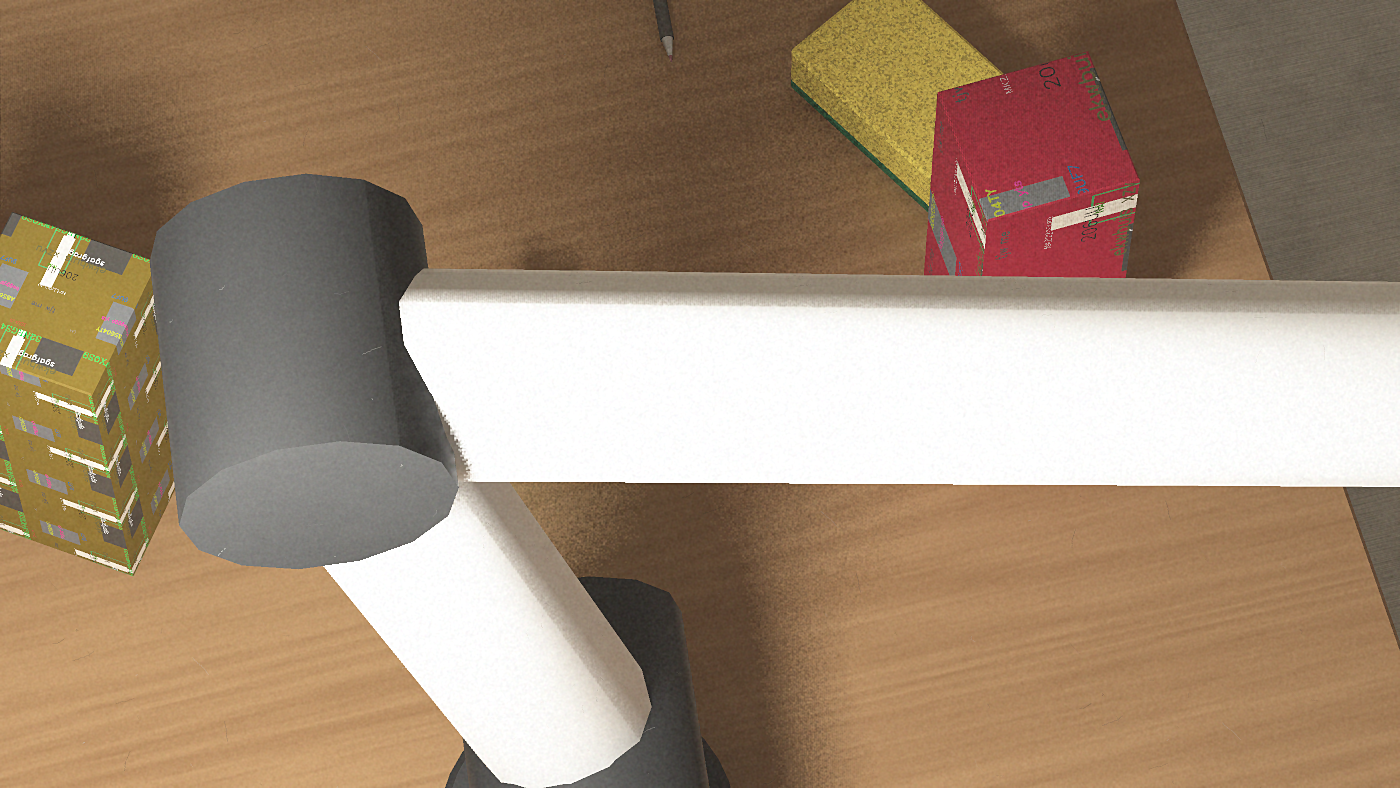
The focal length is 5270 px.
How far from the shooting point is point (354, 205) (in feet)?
6.50

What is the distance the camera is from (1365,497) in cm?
323.4

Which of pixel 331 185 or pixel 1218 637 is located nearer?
pixel 331 185

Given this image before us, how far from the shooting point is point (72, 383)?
235.6cm

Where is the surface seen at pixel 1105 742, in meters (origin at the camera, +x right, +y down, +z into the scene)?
(0.191, 0.164, 2.483)

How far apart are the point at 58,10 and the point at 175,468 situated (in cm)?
74.2

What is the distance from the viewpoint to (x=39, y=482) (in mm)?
2465

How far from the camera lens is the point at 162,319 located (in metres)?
1.99

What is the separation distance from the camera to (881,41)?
8.592 ft

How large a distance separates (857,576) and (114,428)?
369mm

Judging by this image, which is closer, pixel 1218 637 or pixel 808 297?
pixel 808 297

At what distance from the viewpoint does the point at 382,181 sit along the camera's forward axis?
8.604 ft

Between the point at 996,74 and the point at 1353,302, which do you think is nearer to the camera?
the point at 1353,302

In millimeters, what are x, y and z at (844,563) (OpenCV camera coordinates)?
(69, 81, 2526)

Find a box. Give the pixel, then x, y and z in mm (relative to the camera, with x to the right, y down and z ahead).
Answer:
(80,396), at (-277, 1, 2359)

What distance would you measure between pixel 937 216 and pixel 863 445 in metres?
0.51

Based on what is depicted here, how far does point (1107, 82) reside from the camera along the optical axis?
2.65m

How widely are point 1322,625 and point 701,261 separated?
356 mm
